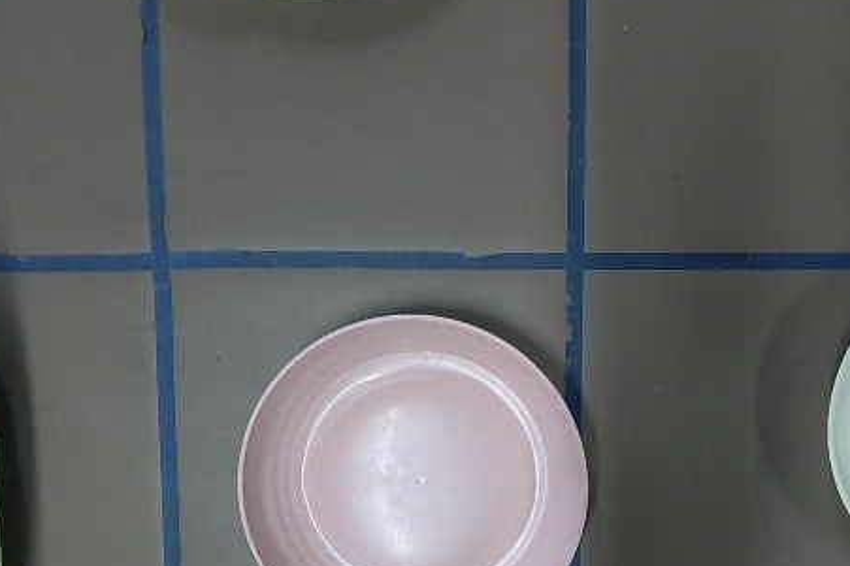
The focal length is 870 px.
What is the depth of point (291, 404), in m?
0.52
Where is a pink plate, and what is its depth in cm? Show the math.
Pixel: (411, 461)
Endpoints: (240, 485), (587, 485)
Apparent size = 587 - 240 = 347 px
True size: about 20.4 cm
Depth = focal length * true size / apparent size = 870 * 20.4 / 347 = 51.1 cm
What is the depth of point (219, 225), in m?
0.51
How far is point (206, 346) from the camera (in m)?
0.52
